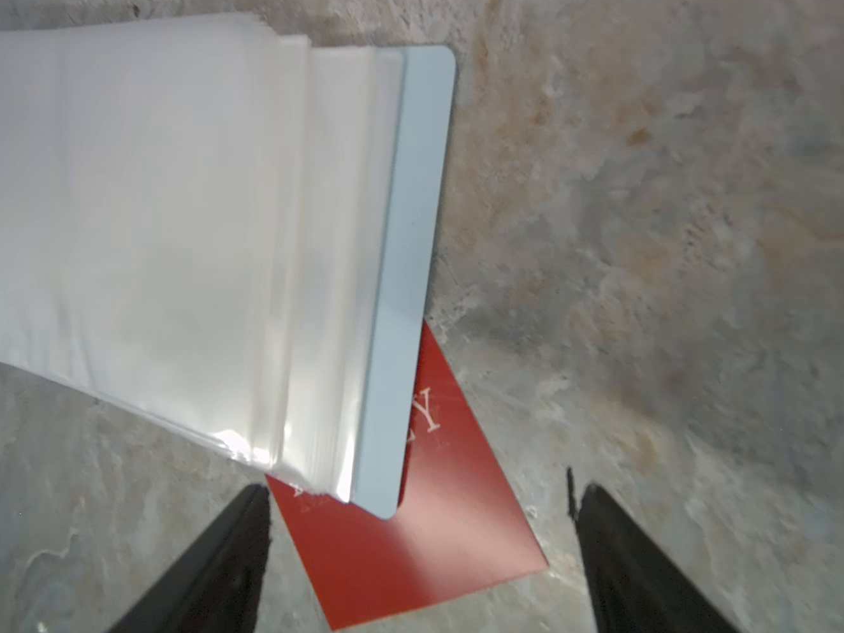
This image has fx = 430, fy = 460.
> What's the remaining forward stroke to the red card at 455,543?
about 2.7 centimeters
